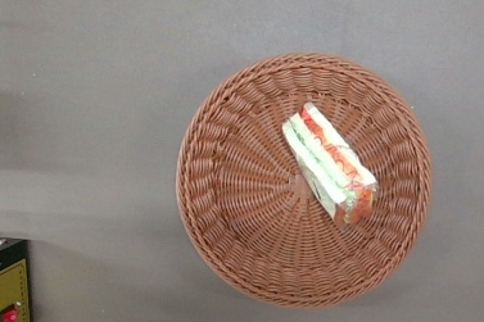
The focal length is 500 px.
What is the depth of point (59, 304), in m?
0.660
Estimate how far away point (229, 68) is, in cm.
59.3
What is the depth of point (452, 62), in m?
0.593
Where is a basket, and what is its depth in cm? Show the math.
Pixel: (257, 223)
Edges: (177, 180), (430, 180)
Span in pixels = 430 − 177 = 253 px
Actual span ≈ 28.9 cm
Depth = focal length × actual span ÷ span in pixels = 500 × 28.9 ÷ 253 = 57.1 cm
